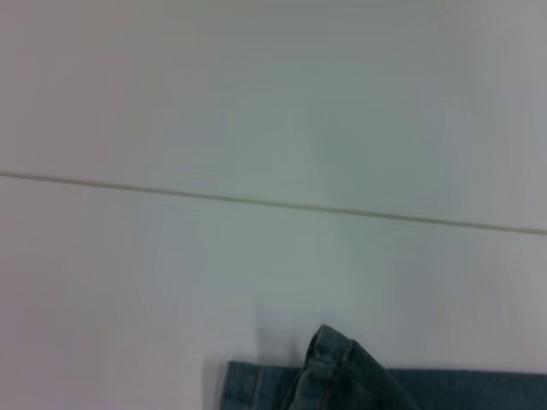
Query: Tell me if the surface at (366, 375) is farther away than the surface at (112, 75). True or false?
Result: False.
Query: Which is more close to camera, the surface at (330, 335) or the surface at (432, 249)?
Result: The surface at (330, 335), by the look of it.
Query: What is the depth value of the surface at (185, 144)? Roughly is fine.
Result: It's about 365mm away.
